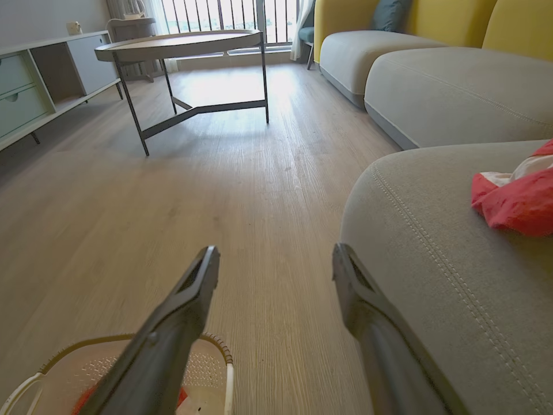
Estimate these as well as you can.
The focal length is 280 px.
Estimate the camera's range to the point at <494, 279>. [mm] ~244 mm.
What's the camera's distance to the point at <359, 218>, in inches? ~17.9 in.
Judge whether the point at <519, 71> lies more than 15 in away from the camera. Yes.
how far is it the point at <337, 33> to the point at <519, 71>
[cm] ~186.0 cm.
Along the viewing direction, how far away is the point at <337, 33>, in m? ~2.350 m.
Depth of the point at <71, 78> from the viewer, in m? ~1.728 m.
